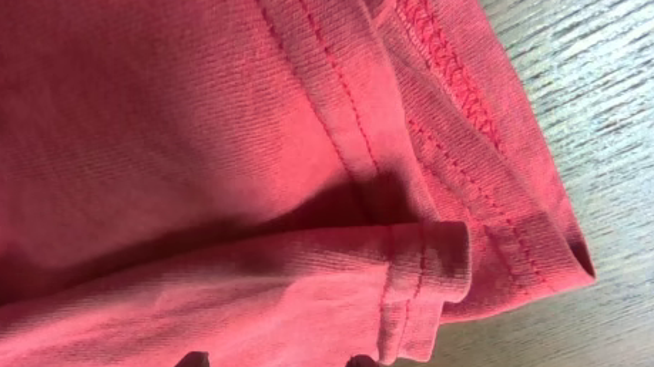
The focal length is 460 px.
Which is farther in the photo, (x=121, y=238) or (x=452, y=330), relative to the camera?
(x=452, y=330)

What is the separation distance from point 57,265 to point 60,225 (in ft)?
0.043

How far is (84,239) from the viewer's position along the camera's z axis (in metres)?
0.110

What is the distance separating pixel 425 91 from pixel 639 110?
0.052 metres

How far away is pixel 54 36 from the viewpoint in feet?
0.282

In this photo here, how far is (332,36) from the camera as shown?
0.089m

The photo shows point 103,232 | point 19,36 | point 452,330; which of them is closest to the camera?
point 19,36

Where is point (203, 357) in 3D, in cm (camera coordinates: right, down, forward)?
(-2.4, 3.3, 8.4)

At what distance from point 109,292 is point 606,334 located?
15.9 centimetres

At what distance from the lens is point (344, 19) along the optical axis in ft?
0.288

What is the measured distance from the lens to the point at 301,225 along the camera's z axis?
0.371 feet

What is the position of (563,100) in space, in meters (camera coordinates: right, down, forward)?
(0.053, -0.019, 0.112)

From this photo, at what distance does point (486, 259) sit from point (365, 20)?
0.071 m

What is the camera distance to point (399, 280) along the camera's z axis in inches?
4.43

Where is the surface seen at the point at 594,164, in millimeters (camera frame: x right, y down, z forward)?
(66, -5, 122)

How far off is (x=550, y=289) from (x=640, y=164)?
3.8 cm

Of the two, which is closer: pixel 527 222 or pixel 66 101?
pixel 66 101

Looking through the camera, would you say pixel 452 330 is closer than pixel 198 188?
No

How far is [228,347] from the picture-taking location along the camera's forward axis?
13.8 cm

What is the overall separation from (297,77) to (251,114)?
1.2 cm

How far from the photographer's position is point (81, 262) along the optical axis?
0.113 metres

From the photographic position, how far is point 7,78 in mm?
88

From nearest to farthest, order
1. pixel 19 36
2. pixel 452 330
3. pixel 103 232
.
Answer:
pixel 19 36
pixel 103 232
pixel 452 330
